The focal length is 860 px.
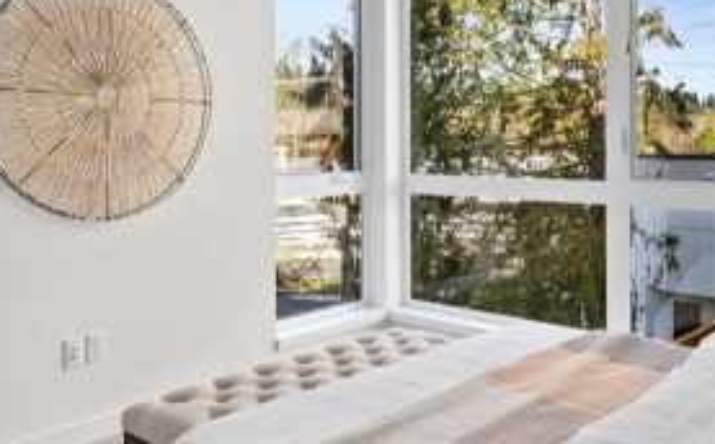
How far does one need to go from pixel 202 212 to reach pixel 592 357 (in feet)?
6.84

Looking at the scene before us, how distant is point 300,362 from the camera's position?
267 cm

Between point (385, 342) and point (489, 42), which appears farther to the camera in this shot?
point (489, 42)

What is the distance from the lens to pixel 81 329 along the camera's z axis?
3486 mm

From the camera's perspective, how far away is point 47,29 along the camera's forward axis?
10.7 feet

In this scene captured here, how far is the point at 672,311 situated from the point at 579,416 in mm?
2301

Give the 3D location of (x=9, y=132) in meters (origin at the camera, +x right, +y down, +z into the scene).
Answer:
(-1.27, -0.32, 3.18)

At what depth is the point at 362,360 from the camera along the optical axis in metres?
2.70

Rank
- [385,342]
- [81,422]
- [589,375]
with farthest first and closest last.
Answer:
1. [81,422]
2. [385,342]
3. [589,375]

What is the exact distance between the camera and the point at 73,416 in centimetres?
348

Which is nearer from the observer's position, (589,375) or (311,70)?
(589,375)

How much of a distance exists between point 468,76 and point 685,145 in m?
1.34

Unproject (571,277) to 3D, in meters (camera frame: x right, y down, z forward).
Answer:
(1.12, 0.29, 4.41)

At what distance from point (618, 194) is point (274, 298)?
5.81ft

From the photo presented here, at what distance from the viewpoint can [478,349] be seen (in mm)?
2511

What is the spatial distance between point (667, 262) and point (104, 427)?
8.64ft

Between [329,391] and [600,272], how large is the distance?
2.50m

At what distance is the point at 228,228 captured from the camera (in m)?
4.05

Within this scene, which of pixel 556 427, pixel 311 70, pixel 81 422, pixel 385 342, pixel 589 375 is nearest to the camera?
pixel 556 427

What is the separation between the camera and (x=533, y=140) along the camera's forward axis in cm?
452

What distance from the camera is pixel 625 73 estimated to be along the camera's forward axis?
13.3ft

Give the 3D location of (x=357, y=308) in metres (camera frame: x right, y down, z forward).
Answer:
(0.01, 0.51, 5.10)

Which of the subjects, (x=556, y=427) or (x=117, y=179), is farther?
(x=117, y=179)
